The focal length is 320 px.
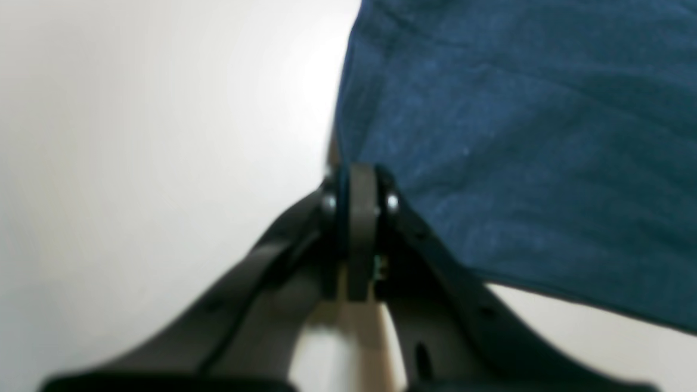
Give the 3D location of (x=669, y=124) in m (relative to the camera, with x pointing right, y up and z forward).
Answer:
(0.154, 0.034, 0.153)

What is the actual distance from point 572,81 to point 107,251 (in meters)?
0.22

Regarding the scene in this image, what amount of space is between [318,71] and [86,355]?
0.14 meters

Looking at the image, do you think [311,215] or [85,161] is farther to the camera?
[85,161]

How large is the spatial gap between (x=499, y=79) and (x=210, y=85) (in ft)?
0.42

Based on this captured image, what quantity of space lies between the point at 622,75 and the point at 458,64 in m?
0.08

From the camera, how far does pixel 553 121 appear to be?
151 millimetres

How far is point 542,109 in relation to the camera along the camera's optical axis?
15.1cm

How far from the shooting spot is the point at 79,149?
12.7cm

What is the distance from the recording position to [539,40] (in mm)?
161

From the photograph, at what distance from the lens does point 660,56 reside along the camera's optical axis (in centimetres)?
16.1

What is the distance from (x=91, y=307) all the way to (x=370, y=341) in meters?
0.10

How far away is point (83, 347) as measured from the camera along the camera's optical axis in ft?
0.38

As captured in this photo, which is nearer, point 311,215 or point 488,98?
point 311,215

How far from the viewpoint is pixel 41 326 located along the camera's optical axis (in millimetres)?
115

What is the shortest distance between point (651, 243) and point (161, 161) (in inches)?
8.39

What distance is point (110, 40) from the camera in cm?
13.3

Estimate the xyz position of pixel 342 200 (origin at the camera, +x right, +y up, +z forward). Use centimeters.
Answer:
(-0.2, -0.1, 10.2)

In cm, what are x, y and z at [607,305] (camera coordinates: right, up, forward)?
(11.2, -4.8, 13.7)

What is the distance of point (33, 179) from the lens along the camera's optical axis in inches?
4.87
